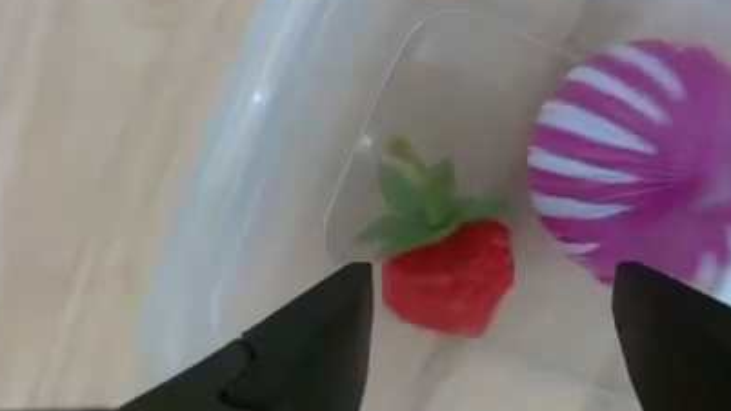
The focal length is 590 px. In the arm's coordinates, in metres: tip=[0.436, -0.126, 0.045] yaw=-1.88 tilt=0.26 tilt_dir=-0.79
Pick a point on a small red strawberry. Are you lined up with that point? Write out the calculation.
Small red strawberry: at (437, 233)
Where the gripper would land: (472, 256)
Offset right in the picture ≈ -0.008 m
Offset up in the picture ≈ 0.004 m
Picture right, in the arm's axes = (cos(yaw), sin(yaw)) = (cos(-1.88), sin(-1.88)) = (-0.304, -0.953)
Picture up, in the arm's axes = (-sin(yaw), cos(yaw)) = (0.953, -0.304)
Move = offset right × picture right + offset up × picture up = -0.008 × (-0.304, -0.953) + 0.004 × (0.953, -0.304) = (0.006, 0.006) m
New position = tip + move = (0.436, -0.126) + (0.006, 0.006) = (0.442, -0.120) m
Distance to move = √(0.006² + 0.006²) = 0.008 m
Lined up (within 0.02 m)? 0.008 < 0.02, so yes
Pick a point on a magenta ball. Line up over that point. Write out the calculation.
Magenta ball: at (655, 139)
Where the gripper would land: (472, 256)
Offset right in the picture ≈ 0.040 m
Offset up in the picture ≈ 0.027 m
Picture right, in the arm's axes = (cos(yaw), sin(yaw)) = (cos(-1.88), sin(-1.88)) = (-0.304, -0.953)
Picture up, in the arm's axes = (-sin(yaw), cos(yaw)) = (0.953, -0.304)
Move = offset right × picture right + offset up × picture up = 0.040 × (-0.304, -0.953) + 0.027 × (0.953, -0.304) = (0.014, -0.046) m
New position = tip + move = (0.436, -0.126) + (0.014, -0.046) = (0.450, -0.172) m
Distance to move = √(0.014² + (-0.046)²) = 0.048 m
Already lined up (within 0.02 m)? 0.048 ≥ 0.02, so no
